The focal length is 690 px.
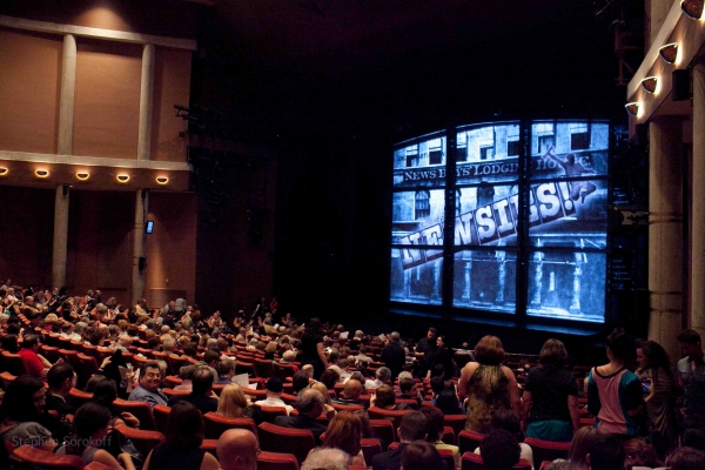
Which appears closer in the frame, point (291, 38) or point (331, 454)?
point (331, 454)

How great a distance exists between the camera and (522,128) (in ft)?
64.6

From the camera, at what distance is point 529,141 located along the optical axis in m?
19.6

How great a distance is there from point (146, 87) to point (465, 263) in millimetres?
11146

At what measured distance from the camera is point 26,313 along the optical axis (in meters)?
12.2

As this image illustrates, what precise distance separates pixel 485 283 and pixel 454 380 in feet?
36.8

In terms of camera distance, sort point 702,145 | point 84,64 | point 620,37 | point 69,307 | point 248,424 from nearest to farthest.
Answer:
1. point 248,424
2. point 702,145
3. point 620,37
4. point 69,307
5. point 84,64

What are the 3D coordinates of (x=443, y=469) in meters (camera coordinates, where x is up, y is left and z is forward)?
(-1.14, -0.44, 3.34)

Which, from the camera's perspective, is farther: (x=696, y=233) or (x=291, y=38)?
(x=291, y=38)

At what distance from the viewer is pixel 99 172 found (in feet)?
68.5

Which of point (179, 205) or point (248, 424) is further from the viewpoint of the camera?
point (179, 205)

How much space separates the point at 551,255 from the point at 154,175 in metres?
12.0

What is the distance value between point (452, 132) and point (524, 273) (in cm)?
498

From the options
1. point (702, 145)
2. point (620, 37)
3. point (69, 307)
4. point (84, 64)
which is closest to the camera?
point (702, 145)

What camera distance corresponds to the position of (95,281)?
2361cm

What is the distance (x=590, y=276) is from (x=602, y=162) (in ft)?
9.76

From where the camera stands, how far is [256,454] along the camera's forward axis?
3.70 meters

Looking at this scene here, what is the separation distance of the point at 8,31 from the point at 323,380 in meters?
18.0

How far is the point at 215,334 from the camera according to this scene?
1237 centimetres

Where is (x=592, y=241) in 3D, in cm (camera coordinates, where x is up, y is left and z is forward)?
(-17, -625, 1794)

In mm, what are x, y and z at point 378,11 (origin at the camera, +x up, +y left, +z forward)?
(6012, -710, 18516)

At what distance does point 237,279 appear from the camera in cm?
2481

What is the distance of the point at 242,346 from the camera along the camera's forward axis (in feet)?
41.0
